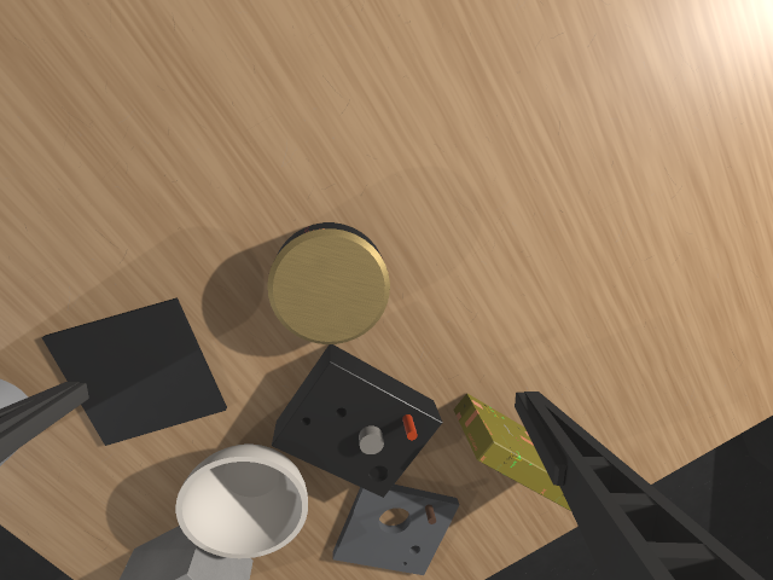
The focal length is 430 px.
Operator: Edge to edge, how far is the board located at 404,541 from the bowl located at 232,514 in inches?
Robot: 2
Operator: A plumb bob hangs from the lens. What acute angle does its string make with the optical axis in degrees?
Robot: 19
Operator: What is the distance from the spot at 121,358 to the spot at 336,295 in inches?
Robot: 7
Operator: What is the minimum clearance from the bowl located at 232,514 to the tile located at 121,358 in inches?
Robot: 1
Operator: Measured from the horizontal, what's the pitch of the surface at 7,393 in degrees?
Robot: 90
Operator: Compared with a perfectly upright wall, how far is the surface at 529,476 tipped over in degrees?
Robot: 90
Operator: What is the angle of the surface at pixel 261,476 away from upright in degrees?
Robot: 90
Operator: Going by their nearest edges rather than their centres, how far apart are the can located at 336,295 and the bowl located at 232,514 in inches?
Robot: 4
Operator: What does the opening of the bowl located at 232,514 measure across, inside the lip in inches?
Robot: 4
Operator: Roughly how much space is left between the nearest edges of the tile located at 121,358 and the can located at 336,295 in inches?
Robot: 3
